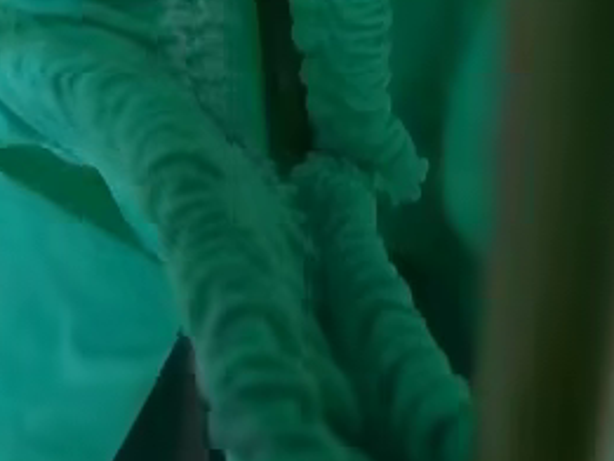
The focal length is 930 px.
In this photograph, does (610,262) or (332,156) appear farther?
(332,156)

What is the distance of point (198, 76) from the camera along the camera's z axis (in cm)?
8.1

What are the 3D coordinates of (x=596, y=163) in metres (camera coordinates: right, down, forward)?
(0.018, -0.004, 0.061)

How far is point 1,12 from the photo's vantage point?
8.0 centimetres

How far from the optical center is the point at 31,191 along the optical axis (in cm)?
9.0

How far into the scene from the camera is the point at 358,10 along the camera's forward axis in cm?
8.2

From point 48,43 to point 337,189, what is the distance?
28 millimetres

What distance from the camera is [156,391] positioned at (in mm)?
68

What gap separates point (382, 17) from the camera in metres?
0.08

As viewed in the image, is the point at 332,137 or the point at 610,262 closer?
the point at 610,262

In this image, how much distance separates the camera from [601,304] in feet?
0.21

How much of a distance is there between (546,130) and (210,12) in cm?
3.3

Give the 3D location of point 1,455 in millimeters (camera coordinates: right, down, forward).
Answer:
(-36, 26, 107)

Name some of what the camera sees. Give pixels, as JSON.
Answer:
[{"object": "thin wire hanger", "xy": [586, 163]}]

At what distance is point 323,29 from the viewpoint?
8.3 centimetres
